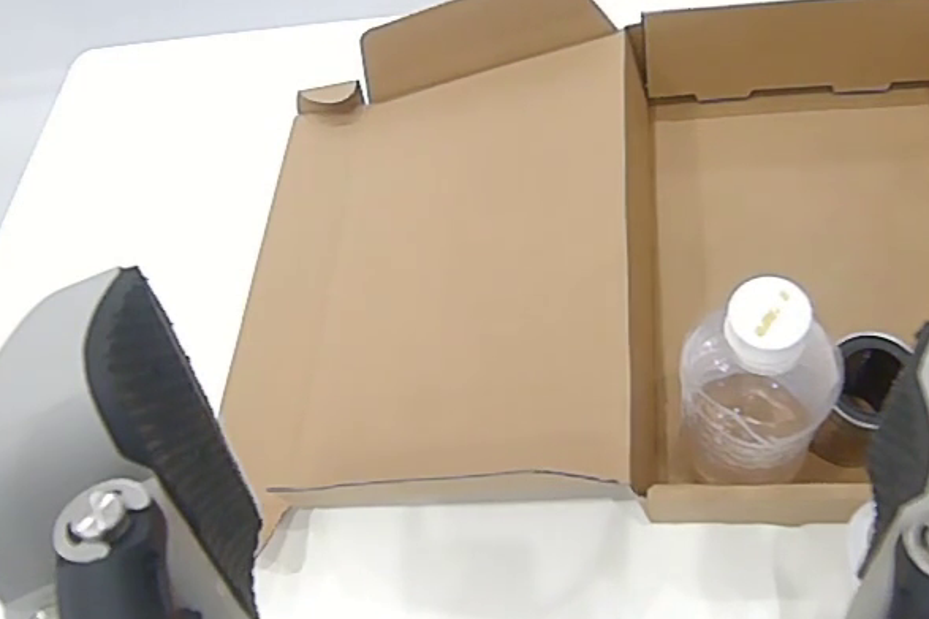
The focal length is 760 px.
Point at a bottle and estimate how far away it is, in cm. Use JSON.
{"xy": [763, 372], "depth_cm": 28.4}
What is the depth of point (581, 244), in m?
0.443
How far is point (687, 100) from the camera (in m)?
0.549
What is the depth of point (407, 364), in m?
0.455
